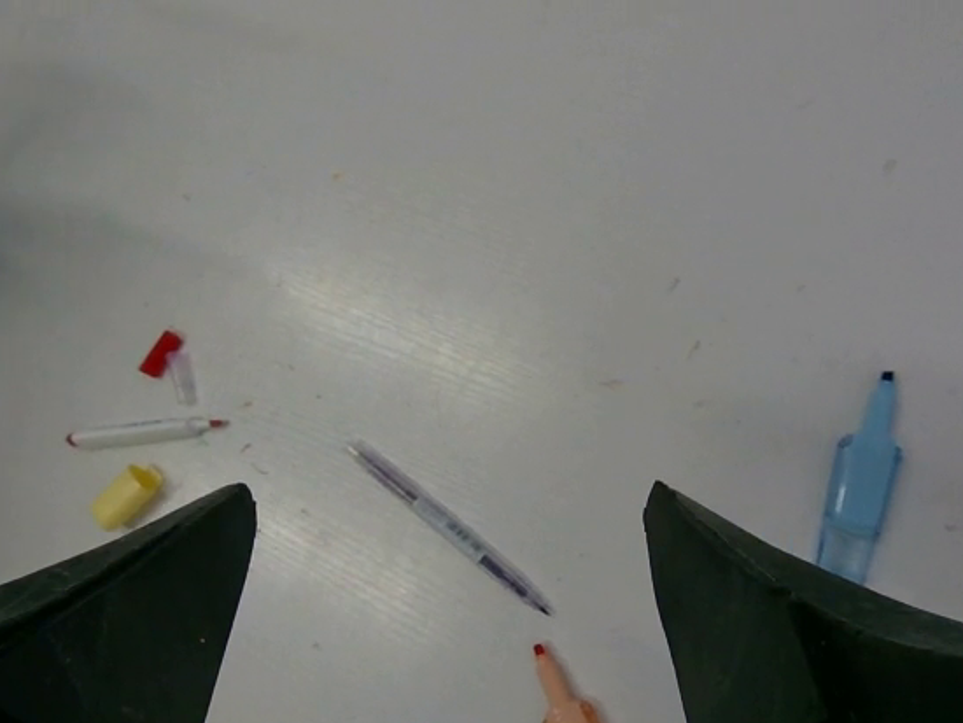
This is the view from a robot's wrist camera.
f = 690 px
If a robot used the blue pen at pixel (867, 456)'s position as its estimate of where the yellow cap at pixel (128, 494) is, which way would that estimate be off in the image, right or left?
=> right
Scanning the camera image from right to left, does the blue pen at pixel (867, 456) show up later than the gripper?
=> no
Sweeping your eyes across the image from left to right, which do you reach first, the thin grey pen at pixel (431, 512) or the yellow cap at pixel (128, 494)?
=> the yellow cap
